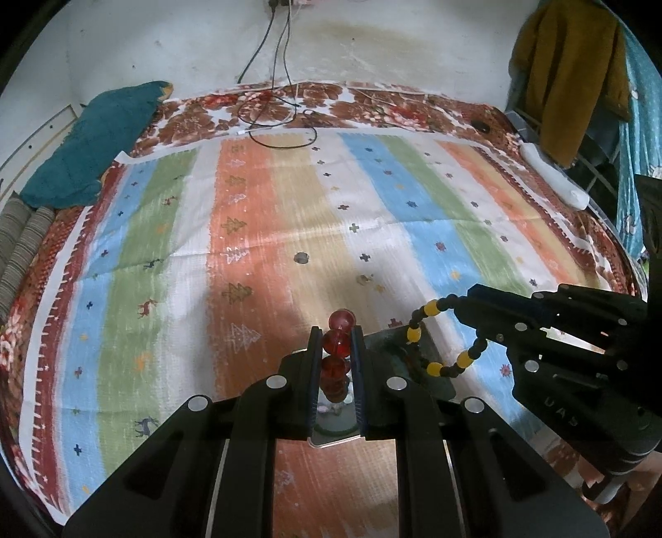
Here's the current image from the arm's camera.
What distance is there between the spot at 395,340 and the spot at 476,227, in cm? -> 34.4
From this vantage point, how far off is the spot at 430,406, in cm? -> 6.3
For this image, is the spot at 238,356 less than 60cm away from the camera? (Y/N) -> Y
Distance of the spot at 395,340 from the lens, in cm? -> 26.4
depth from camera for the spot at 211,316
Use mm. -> 285
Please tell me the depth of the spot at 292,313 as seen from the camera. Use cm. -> 30.9
